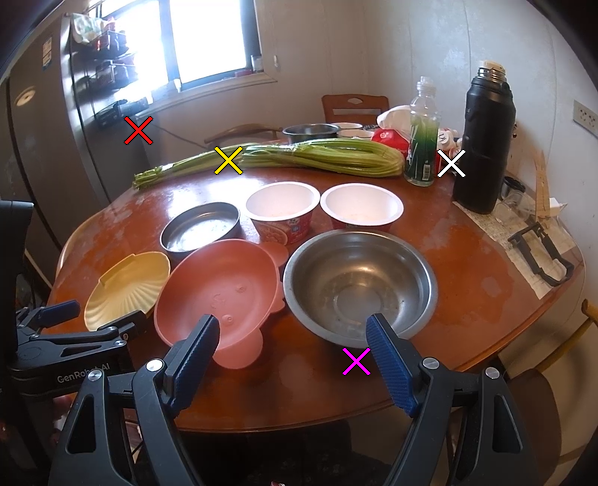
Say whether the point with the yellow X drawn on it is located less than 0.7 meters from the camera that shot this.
yes
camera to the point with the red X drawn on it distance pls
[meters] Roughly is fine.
1.03
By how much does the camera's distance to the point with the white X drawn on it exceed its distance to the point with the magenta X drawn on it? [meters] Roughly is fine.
0.26
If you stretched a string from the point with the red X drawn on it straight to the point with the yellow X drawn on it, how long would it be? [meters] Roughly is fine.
1.05
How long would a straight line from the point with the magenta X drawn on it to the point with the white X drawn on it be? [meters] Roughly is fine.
0.53
